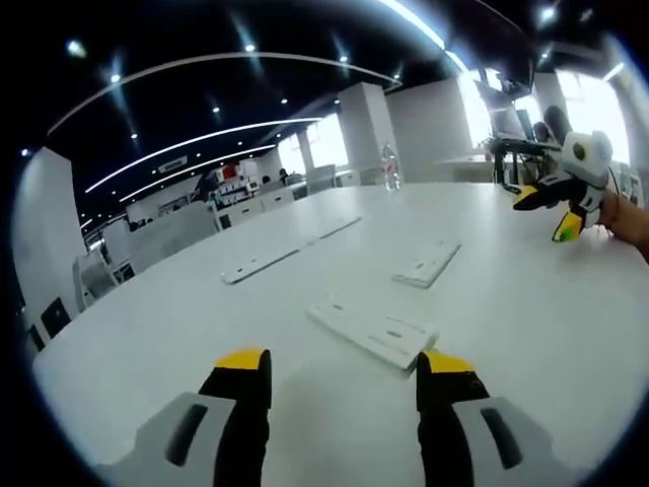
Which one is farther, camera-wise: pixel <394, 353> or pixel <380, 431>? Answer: Pixel <394, 353>
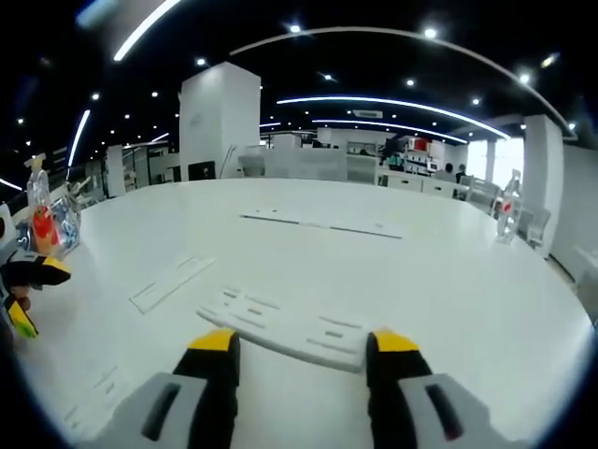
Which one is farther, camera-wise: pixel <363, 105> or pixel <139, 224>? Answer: Pixel <363, 105>
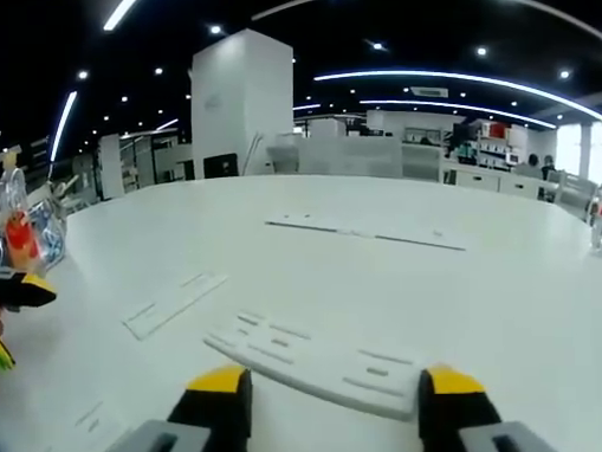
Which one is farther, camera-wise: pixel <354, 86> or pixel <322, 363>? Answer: Pixel <354, 86>
